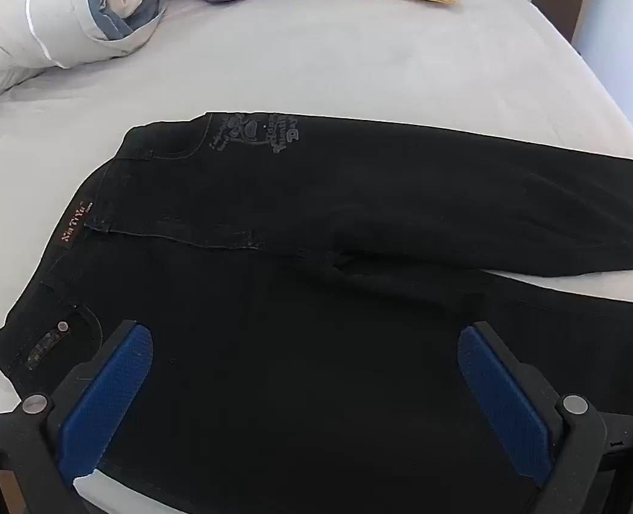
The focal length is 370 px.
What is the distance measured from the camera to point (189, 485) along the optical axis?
25.7 centimetres

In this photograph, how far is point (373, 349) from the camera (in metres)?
0.326

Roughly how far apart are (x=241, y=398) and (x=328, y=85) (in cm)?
51.8

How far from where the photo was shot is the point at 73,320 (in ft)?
1.040

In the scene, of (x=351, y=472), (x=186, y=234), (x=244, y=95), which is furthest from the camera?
(x=244, y=95)

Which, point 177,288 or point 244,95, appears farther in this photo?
point 244,95

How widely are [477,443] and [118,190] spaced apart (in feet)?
1.526

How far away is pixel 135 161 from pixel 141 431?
325mm

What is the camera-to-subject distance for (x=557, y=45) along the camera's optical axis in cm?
77.0

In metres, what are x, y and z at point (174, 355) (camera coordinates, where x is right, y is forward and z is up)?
(-0.129, 0.322, -0.092)

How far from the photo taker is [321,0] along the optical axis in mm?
868

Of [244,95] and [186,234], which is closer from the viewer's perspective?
[186,234]

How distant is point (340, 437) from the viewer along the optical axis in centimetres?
28.8

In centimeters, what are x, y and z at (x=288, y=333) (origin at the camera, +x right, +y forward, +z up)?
(-2.6, 34.0, -7.1)

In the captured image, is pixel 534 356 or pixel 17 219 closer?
pixel 534 356

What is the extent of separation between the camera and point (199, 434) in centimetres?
28.6

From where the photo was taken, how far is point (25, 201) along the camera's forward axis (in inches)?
17.54

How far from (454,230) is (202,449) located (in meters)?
0.328

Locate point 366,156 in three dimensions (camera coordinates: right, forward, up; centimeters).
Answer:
(6.3, 45.6, 12.5)

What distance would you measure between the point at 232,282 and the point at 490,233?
278 millimetres

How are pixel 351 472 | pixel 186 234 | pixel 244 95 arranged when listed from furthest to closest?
pixel 244 95 > pixel 186 234 > pixel 351 472

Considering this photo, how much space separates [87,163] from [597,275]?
71.7 centimetres

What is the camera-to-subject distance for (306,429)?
29.3 cm
